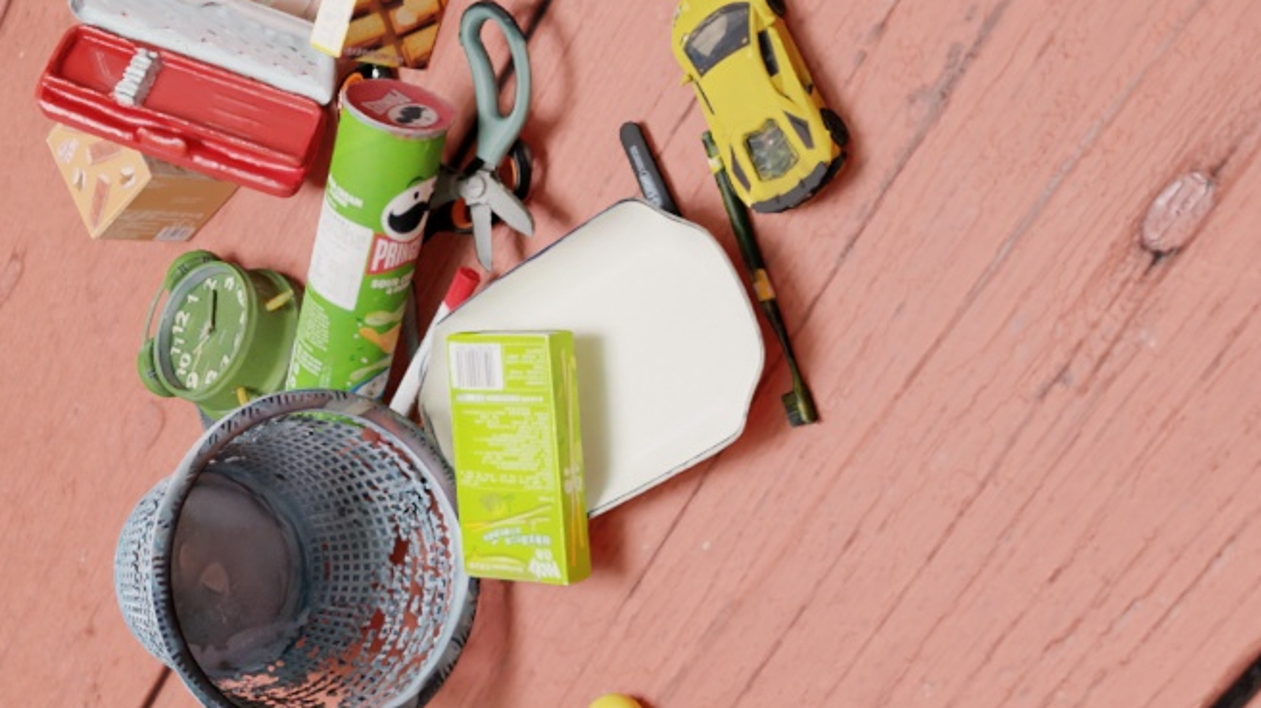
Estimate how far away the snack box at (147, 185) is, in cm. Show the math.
Edge pixels: (45, 137), (228, 201)
Physical size across the line of sight ≈ 14.3 cm
Apparent size = sqrt((228 - 45)^2 + (201 - 137)^2) = 194 px
Focal length ≈ 1760 px
Depth = focal length * physical size / apparent size = 1760 * 14.3 / 194 = 129.7 cm
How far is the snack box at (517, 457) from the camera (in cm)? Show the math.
Edge pixels: (507, 332), (527, 582)
Physical size across the line of sight ≈ 15.6 cm
Apparent size = sqrt((527 - 507)^2 + (582 - 332)^2) = 251 px
Depth = focal length * physical size / apparent size = 1760 * 15.6 / 251 = 109.4 cm
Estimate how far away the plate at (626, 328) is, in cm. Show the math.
Edge pixels: (446, 458), (739, 275)
Physical size across the line of sight ≈ 21.3 cm
Apparent size = sqrt((739 - 446)^2 + (458 - 275)^2) = 345 px
Depth = focal length * physical size / apparent size = 1760 * 21.3 / 345 = 108.7 cm
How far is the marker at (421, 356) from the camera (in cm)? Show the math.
Edge pixels: (472, 267), (396, 413)
Physical size across the line of sight ≈ 11.0 cm
Apparent size = sqrt((472 - 396)^2 + (413 - 267)^2) = 165 px
Depth = focal length * physical size / apparent size = 1760 * 11.0 / 165 = 117.3 cm
